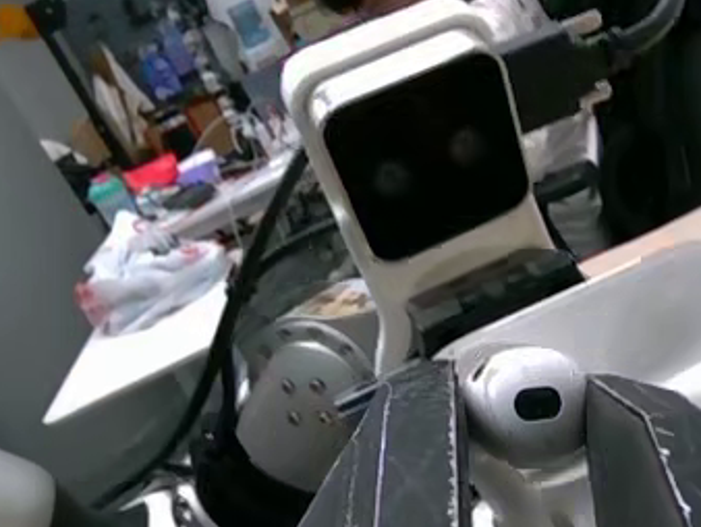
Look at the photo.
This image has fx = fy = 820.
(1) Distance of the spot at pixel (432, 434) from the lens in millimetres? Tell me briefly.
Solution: It's 76 mm away.
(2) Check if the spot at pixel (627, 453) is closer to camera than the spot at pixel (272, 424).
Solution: yes
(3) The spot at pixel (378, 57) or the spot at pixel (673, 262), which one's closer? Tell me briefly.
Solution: The closer one is the spot at pixel (673, 262).
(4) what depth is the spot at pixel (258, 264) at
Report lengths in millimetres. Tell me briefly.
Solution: 258 mm or so.
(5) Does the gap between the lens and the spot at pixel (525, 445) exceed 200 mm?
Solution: no
